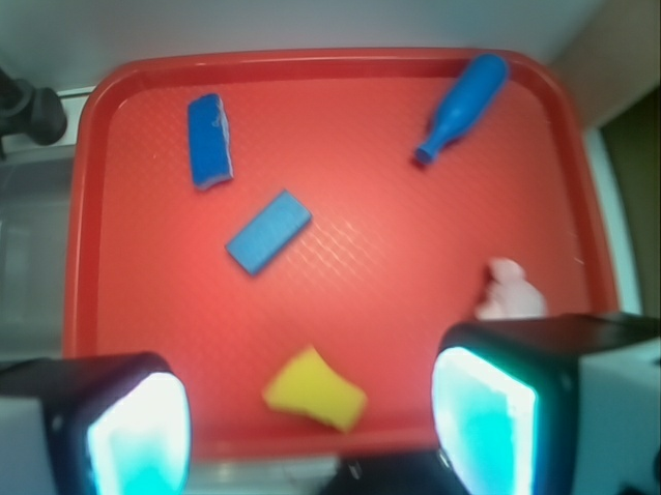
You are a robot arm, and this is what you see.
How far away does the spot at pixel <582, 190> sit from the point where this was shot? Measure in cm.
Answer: About 27.6 cm from the camera.
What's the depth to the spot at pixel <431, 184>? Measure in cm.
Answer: The depth is 27.3 cm.
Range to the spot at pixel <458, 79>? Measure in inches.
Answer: Depth: 11.6 in.
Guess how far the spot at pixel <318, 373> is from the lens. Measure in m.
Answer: That's 0.218 m.
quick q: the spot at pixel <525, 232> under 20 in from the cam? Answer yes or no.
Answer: Yes.
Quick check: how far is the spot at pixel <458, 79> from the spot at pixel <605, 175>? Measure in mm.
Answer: 157 mm or so.
